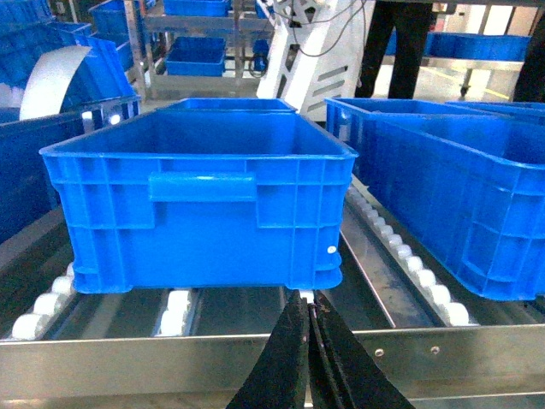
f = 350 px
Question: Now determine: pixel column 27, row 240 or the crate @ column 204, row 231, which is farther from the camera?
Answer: pixel column 27, row 240

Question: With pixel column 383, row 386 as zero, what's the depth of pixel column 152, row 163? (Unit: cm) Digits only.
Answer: 26.7

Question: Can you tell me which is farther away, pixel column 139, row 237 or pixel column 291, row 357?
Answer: pixel column 139, row 237

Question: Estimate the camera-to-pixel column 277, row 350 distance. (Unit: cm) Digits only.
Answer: 7.4

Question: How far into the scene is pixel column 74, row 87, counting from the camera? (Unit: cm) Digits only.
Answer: 74.7

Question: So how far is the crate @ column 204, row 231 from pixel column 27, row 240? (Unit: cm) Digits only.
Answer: 28.6

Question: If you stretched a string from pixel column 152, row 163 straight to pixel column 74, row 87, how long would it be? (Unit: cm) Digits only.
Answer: 55.6

